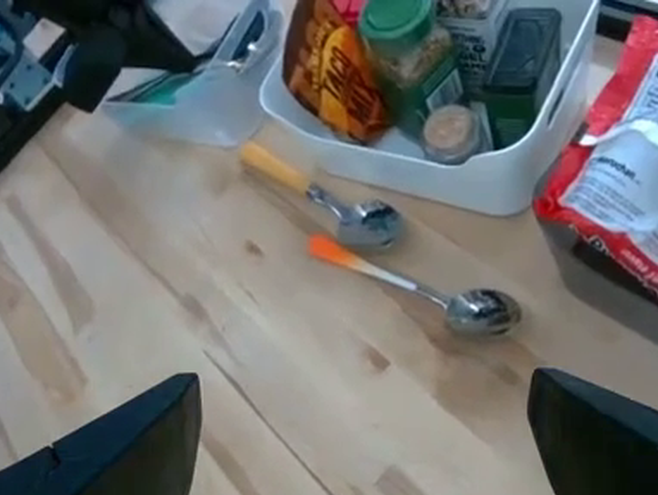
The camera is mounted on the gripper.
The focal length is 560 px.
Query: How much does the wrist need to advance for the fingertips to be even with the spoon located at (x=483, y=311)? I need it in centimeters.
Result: 21.1 cm
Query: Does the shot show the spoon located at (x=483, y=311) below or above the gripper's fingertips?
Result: above
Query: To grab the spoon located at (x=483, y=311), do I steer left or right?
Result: right
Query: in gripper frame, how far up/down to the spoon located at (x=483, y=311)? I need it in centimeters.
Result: down 6.2 cm
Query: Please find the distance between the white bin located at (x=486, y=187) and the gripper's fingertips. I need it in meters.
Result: 0.261 m
